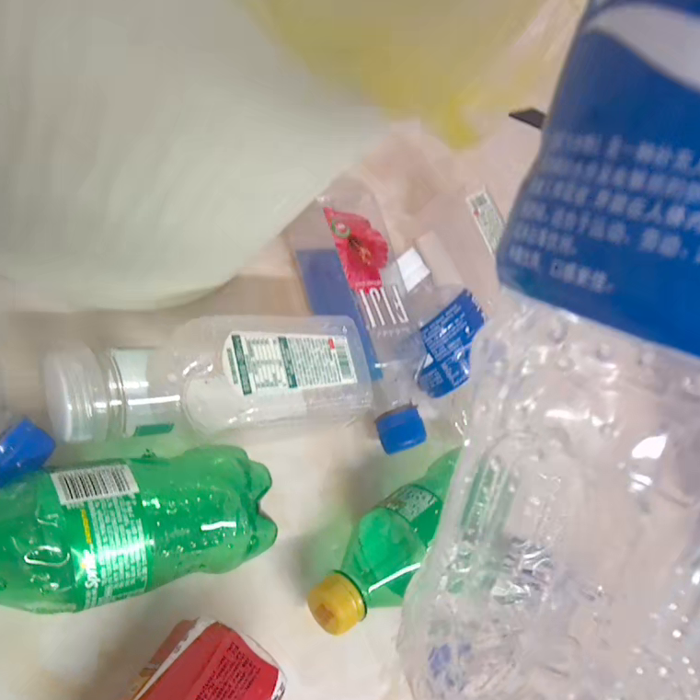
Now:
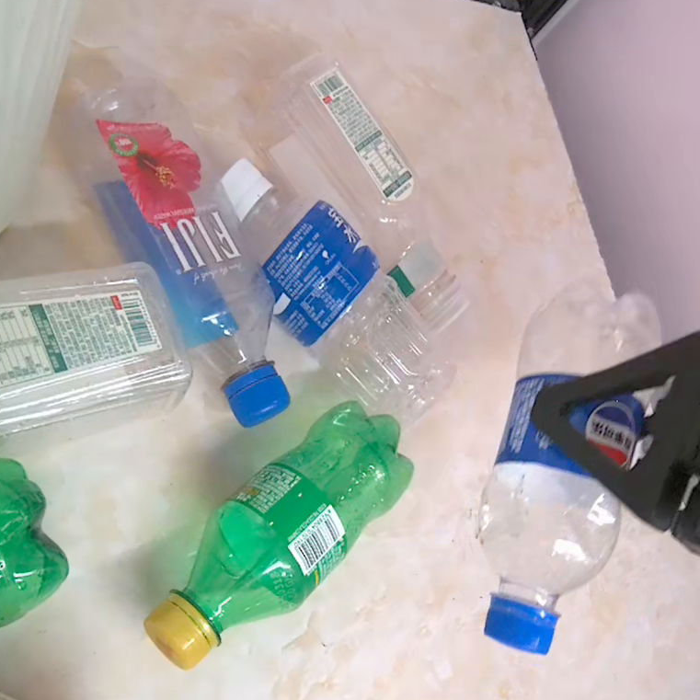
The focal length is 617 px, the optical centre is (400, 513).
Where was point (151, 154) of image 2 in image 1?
[357, 238]
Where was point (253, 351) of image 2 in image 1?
[400, 396]
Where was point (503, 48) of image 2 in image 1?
hidden
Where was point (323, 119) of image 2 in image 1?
[470, 226]
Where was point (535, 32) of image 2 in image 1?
hidden
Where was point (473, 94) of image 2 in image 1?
hidden
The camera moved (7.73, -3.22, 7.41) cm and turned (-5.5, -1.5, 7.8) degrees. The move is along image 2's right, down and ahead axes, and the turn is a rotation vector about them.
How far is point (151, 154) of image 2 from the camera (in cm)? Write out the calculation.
Match in image 1: (357, 238)
Lens distortion: small, but non-square pixels can throw off triangulation
Estimated depth ~ 29.0 cm
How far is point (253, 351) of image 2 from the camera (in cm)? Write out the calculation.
Match in image 1: (400, 396)
Lens distortion: small, but non-square pixels can throw off triangulation
Estimated depth ~ 31.9 cm
